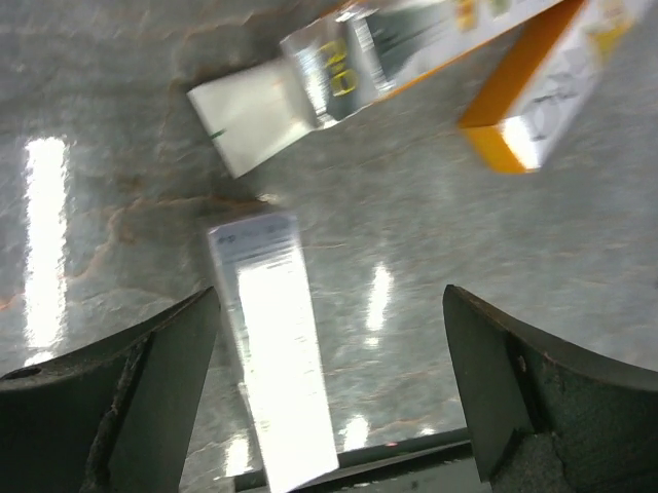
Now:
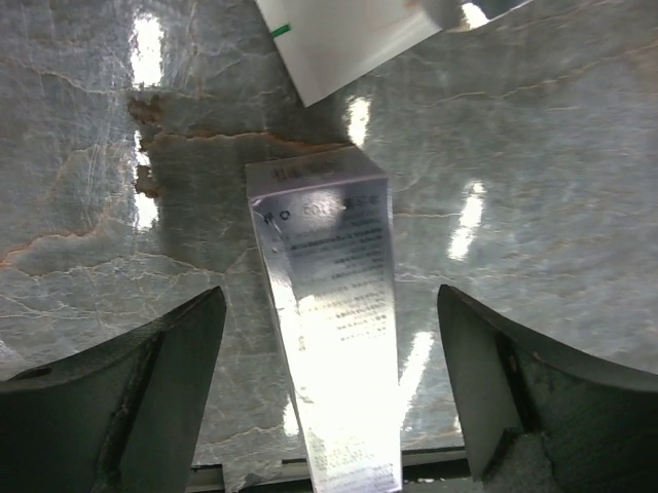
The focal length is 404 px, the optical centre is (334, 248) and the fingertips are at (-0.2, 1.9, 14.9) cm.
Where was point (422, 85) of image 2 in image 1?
[308, 162]
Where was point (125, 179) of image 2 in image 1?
[112, 232]
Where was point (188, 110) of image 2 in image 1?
[158, 184]
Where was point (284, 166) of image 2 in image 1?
[224, 215]
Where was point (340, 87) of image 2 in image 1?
[257, 165]
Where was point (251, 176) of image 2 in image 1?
[201, 224]
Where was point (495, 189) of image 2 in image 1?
[366, 225]
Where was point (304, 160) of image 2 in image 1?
[237, 211]
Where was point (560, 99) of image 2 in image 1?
[394, 166]
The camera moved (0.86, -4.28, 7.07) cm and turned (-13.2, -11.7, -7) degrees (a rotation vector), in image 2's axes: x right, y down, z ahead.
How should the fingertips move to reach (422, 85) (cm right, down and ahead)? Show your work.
Match in image 1: (308, 162)
Lens distortion: small
With the camera's turn undone = (308, 162) rotated by (13.2, 11.7, 7) degrees = (410, 59)
Disparity in y = 59 - 85 = -26 px
Pixels from centre = 59 - 248 = -189 px
Depth = (focal length * move down - pixels from centre * move ahead) / disparity = (404 * (-4.28) - (-189) * 7.07) / (-26) = (-1729.12 - (-1336.23)) / (-26) = -392.89 / (-26) = 15.1 cm
Right of the camera = (x - centre x) * depth / focal length = (422 - 334) * 15.1 / 404 = 3.3 cm
Down from the camera = (y - centre y) * depth / focal length = (85 - 248) * 15.1 / 404 = -6.1 cm
From the fingertips = (right, down, depth) - fingertips = (3.3, -6.1, 15.1) - (-0.2, 1.9, 14.9) = (3.5, -8.0, 0.2) cm
Would the fingertips close on that exact spot? no
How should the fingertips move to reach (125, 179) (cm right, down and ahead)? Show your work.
Match in image 1: (112, 232)
Lens distortion: small
With the camera's turn undone = (112, 232) rotated by (13.2, 11.7, 7) degrees = (212, 120)
Disparity in x = 212 - 125 = 87 px
Pixels from centre = 212 - 334 = -122 px
Depth = (focal length * move right - pixels from centre * move ahead) / disparity = (404 * 0.86 - (-122) * 7.07) / 87 = (347.44 - (-862.54)) / 87 = 1209.98 / 87 = 13.9 cm
Right of the camera = (x - centre x) * depth / focal length = (125 - 334) * 13.9 / 404 = -7.2 cm
Down from the camera = (y - centre y) * depth / focal length = (179 - 248) * 13.9 / 404 = -2.4 cm
From the fingertips = (right, down, depth) - fingertips = (-7.2, -2.4, 13.9) - (-0.2, 1.9, 14.9) = (-7.0, -4.3, -1.0) cm
Would the fingertips close on that exact spot? no
